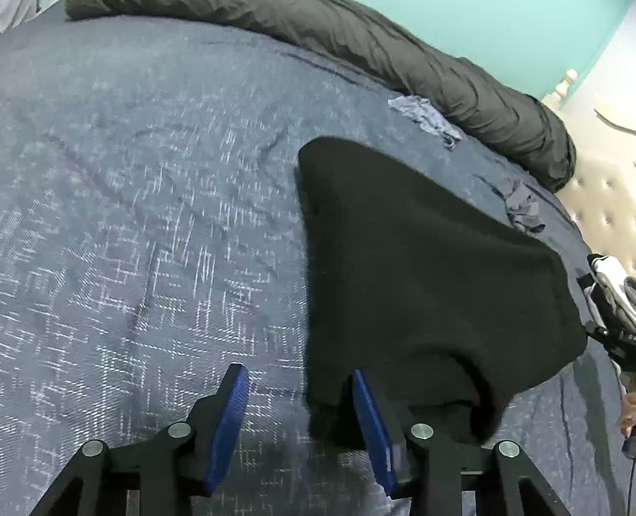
Taking the black garment near (421,276) as the reference, how far behind it is the surface at (412,139) in depth?
32.7cm.
Could you estimate how far the blue-grey bedspread near (101,202) is from the camera?
15.5cm.
Would you say the surface at (514,87) is behind the surface at (131,226), depth-wise, from the camera's view? (Y/N)
Y.
